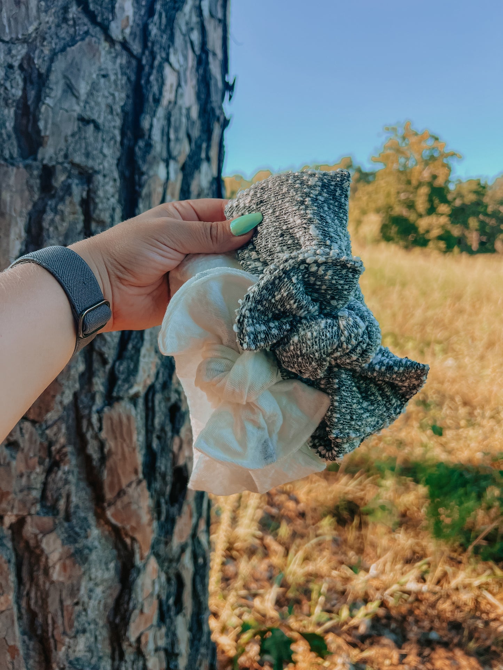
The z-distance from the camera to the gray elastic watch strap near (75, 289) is 12 inches.
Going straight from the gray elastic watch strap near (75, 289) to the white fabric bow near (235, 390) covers 5 inches.
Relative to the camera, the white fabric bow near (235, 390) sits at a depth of 10 inches.
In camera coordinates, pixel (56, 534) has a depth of 15 inches.
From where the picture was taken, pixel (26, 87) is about 14 inches away.
